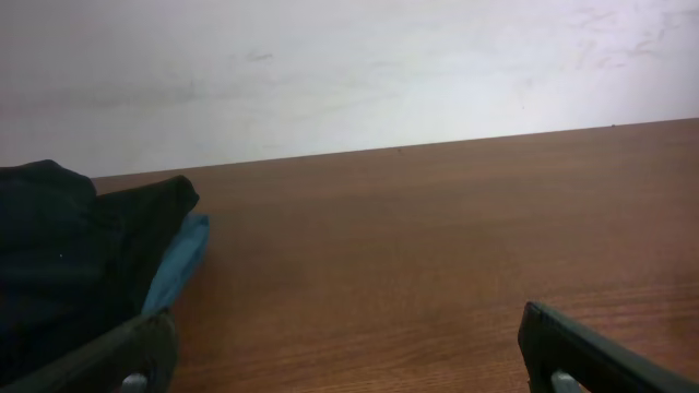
The side offset from the fingertips to the black fabric at (85, 240) works out to 15.2 cm left.
To reach the cloth at (182, 257), the hand has to go left.
The remaining forward travel before the fingers are even with the black fabric at (85, 240) is 10.0 cm.
To be level with the cloth at (182, 257), the gripper must still advance 21.9 cm.
